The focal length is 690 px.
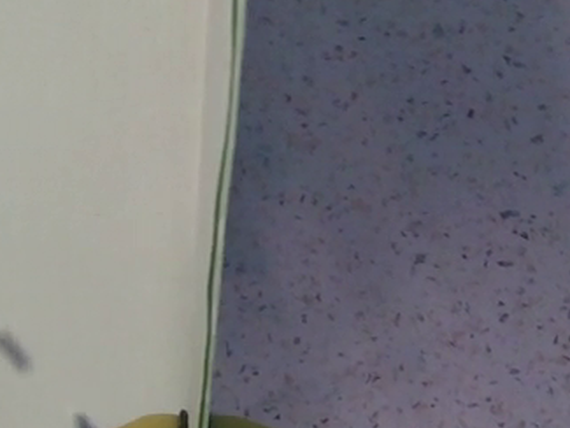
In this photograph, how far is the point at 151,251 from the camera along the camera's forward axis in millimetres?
194

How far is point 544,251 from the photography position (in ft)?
0.78

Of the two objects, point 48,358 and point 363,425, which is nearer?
point 48,358

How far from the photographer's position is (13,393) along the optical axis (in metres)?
0.20

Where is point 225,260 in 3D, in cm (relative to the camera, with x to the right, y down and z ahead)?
(-2.0, 1.5, 22.1)

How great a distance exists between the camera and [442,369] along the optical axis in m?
0.24

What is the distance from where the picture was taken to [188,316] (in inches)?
7.85

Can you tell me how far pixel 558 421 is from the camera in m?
0.25

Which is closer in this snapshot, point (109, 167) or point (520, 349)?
point (109, 167)

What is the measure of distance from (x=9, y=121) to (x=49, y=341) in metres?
0.07

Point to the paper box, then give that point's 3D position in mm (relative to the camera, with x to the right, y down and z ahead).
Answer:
[44, 123], at (-67, -25, 183)

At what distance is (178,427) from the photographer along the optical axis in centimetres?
8.5

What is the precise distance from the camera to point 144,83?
0.607 feet

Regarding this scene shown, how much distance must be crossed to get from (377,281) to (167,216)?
0.08 meters

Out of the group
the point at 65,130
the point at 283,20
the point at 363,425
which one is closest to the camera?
the point at 65,130

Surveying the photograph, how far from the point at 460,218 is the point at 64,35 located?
13.5 cm

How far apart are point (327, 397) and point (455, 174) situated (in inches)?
3.30

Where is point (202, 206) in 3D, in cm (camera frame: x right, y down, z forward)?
(-2.4, -0.2, 19.3)
